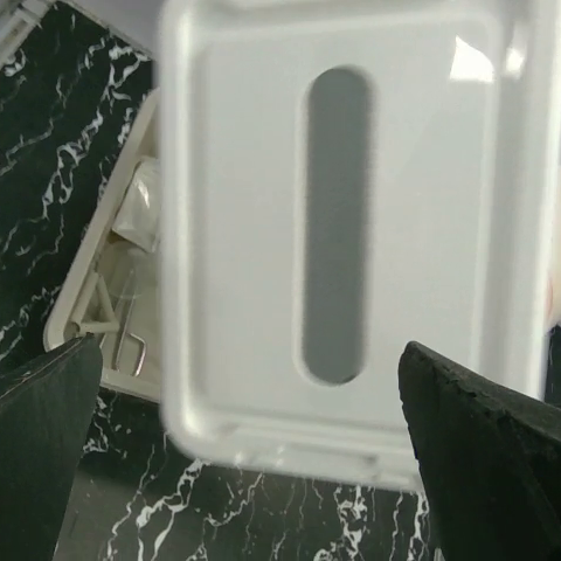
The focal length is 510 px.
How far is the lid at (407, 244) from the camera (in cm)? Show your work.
Real size: about 20.7 cm
Edge pixels: (161, 244), (551, 244)
Size in the image = 551 - 161 = 390 px
Distance from the camera = focal length * real size / size in the image = 510 * 20.7 / 390 = 27.1 cm
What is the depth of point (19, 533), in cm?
10.0
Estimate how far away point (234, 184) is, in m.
0.29
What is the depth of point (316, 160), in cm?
26.9
